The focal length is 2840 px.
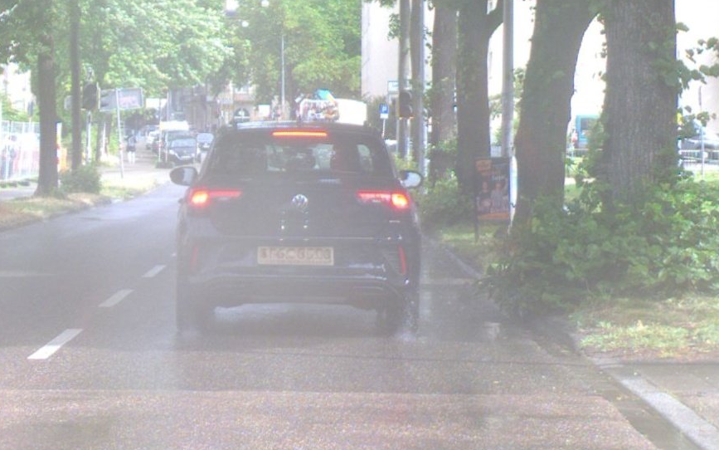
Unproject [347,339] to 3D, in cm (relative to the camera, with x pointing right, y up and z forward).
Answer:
(-9, -79, 1970)

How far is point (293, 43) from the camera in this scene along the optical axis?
1962 cm

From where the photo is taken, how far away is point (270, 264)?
19822mm

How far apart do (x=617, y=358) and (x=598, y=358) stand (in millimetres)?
233

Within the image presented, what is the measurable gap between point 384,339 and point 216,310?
119 cm

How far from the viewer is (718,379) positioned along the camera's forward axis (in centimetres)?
1656

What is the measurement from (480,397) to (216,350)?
1.85 meters

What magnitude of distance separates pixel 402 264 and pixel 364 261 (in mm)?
330

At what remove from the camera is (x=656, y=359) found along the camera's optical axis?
59.0 feet

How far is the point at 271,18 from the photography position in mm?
19786

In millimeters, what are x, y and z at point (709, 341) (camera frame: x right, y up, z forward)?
(2288, -755, 18661)

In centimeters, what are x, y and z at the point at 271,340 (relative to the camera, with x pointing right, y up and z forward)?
(-60, -79, 1957)

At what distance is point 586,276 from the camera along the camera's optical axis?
21930 mm

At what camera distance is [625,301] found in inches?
844

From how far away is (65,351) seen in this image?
1836 centimetres

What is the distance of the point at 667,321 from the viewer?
1997 centimetres

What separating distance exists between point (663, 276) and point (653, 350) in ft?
10.2
